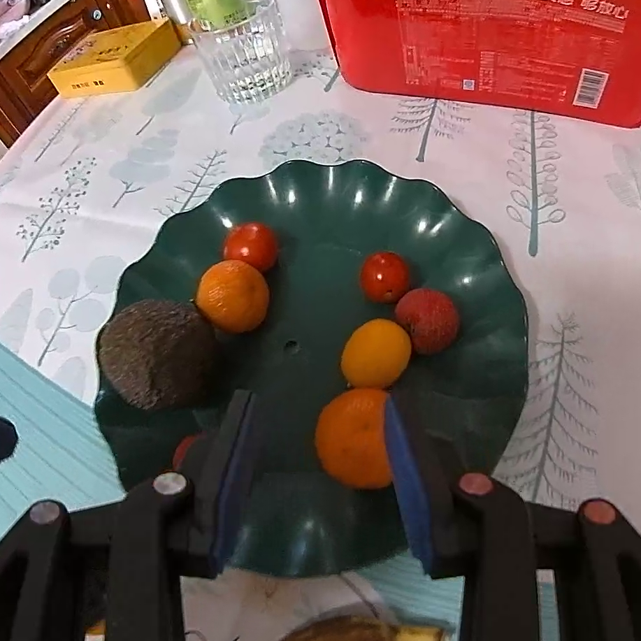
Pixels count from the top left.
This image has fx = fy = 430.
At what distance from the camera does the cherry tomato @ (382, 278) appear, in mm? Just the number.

223

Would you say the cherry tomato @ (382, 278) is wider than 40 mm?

no

